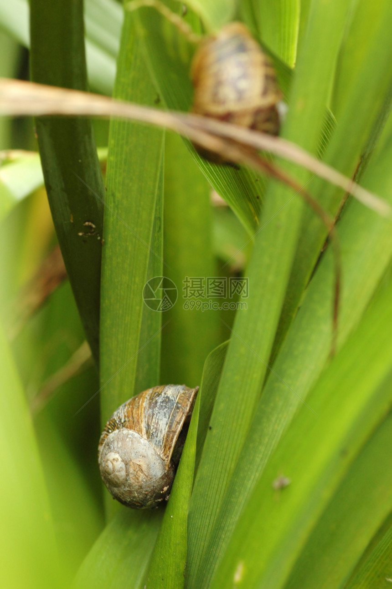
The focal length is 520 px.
Query: How far off is the broad green leaf @ (127, 231) from whoever took this picture?
Result: It's about 16.2 cm away.
Query: How far away from the viewer does the brown snail shell @ (234, 82) sit?
Result: Roughly 11.4 cm from the viewpoint.
Query: What margin of depth does pixel (47, 157) have over pixel (231, 418)?
Result: By about 2.2 cm.
Query: How far away from the viewer does pixel (314, 82) sit?
Result: Approximately 11.0 cm.
Query: How far away from the viewer does pixel (301, 347) sit?
Result: Maybe 12.4 cm.
